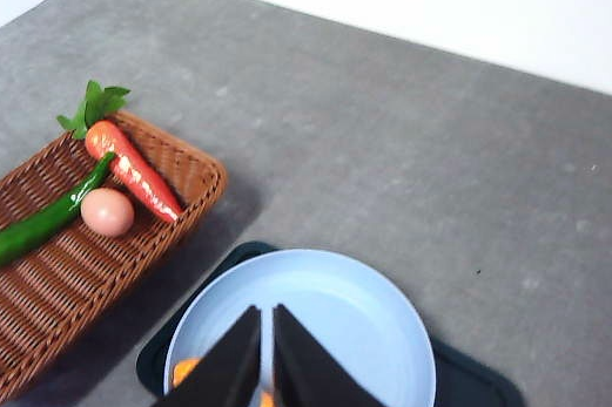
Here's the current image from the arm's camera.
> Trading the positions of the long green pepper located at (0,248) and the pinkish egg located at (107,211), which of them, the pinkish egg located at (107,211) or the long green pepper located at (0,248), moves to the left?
The pinkish egg
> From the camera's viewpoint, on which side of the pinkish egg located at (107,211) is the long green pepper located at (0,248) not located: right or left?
Right
